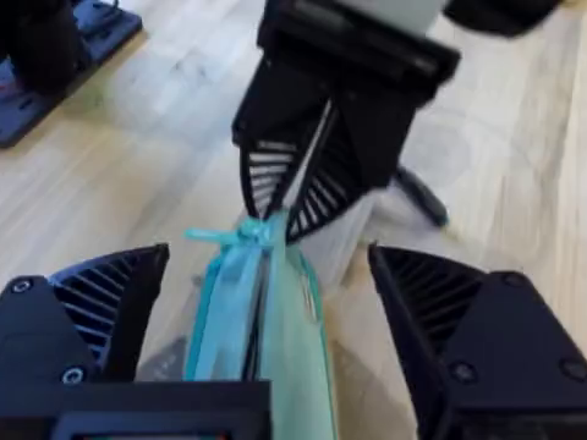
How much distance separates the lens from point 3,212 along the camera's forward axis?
32.3cm

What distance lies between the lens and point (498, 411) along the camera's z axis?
10.5 centimetres

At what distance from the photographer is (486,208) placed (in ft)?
1.230

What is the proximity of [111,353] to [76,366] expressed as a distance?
0.012 metres

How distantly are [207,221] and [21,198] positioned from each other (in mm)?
144

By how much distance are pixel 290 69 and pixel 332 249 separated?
0.154 metres

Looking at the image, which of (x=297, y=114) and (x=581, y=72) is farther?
(x=581, y=72)

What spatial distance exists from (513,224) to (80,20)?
440mm

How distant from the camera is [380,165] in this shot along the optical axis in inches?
8.96

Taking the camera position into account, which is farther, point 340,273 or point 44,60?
point 44,60

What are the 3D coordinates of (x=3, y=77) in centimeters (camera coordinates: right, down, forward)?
(-26.0, -12.8, 38.3)

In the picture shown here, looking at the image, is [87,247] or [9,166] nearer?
[87,247]

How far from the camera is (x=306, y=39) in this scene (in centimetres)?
21.8

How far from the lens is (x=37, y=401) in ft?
0.321

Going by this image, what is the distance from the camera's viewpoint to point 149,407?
0.094 metres

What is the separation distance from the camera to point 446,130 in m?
0.420

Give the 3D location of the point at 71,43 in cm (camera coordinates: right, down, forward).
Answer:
(-19.1, -15.3, 37.2)

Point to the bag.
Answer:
[265, 336]
